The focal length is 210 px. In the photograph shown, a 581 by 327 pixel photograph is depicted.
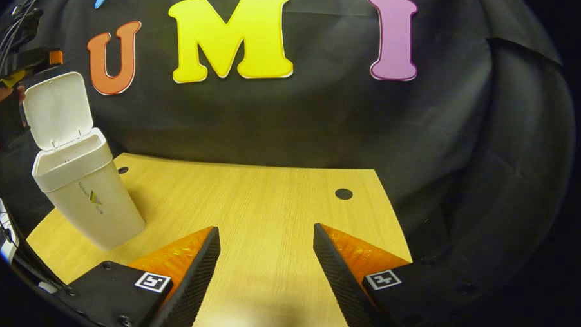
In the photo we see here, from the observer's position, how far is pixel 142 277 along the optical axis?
63mm

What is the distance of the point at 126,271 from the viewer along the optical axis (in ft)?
0.205

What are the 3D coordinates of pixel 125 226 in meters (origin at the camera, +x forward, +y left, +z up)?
(0.366, 0.396, -0.195)

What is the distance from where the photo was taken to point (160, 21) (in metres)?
0.382

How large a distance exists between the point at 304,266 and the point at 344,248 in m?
0.342

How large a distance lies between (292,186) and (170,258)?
1.826ft

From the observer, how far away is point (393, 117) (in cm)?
55.9

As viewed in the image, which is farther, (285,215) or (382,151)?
(382,151)

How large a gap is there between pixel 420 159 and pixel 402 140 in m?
0.129

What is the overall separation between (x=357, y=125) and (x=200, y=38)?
54.5 centimetres

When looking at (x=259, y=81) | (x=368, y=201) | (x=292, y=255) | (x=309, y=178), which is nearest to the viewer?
(x=292, y=255)

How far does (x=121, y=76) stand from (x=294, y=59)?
606 mm

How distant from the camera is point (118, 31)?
36.1 cm

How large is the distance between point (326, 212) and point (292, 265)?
0.663 ft

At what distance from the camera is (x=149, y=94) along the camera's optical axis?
53.1 centimetres

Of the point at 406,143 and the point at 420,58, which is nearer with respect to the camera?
the point at 420,58

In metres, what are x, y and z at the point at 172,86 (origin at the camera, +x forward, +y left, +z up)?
(0.519, 0.364, 0.266)

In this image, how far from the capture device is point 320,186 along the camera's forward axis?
0.648 metres

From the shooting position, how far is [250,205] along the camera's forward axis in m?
0.563

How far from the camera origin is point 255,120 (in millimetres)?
591

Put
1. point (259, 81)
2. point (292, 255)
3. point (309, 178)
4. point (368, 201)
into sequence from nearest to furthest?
point (292, 255) < point (259, 81) < point (368, 201) < point (309, 178)

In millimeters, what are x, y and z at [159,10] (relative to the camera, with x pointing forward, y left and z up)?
(358, 391, 528)
